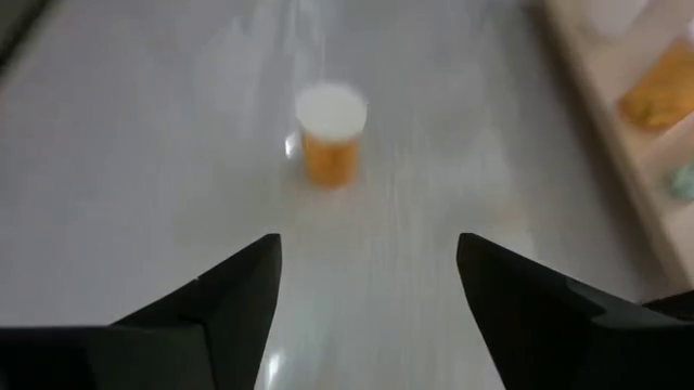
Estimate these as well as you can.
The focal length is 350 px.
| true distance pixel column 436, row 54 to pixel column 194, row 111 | 22.8 centimetres. |
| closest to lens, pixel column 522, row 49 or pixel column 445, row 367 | Pixel column 445, row 367. |
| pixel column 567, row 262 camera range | 24.2 centimetres. |
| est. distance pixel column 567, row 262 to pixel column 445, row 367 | 11.5 centimetres. |
